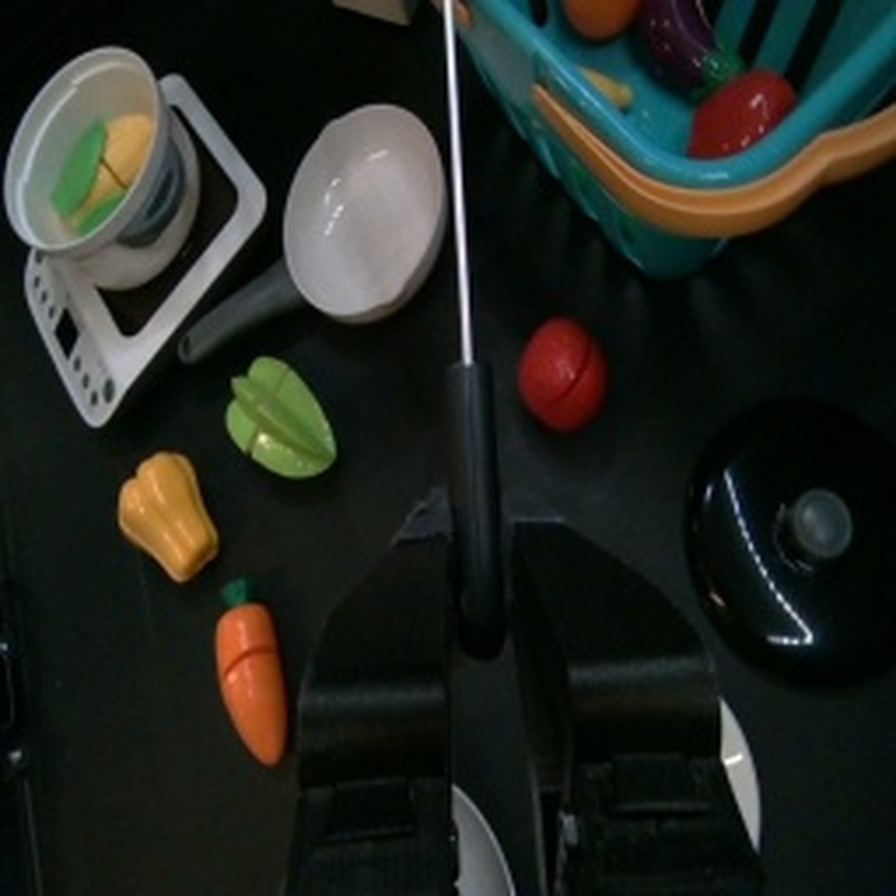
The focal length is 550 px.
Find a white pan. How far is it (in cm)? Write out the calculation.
Location: (365, 211)
Endpoints: (285, 228), (402, 306)
Apparent size = √((402 − 285)² + (306 − 228)²) = 141 px
Real size ≈ 10.5 cm
Depth = focal length × real size / apparent size = 550 × 10.5 / 141 = 41.0 cm
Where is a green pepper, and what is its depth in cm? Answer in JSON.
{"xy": [281, 421], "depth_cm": 37.7}
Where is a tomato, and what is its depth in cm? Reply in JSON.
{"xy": [561, 369], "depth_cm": 31.9}
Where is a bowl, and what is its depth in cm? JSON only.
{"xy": [106, 159], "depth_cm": 41.1}
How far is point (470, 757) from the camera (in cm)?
32.7
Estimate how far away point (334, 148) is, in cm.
41.3
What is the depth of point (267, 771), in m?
0.36
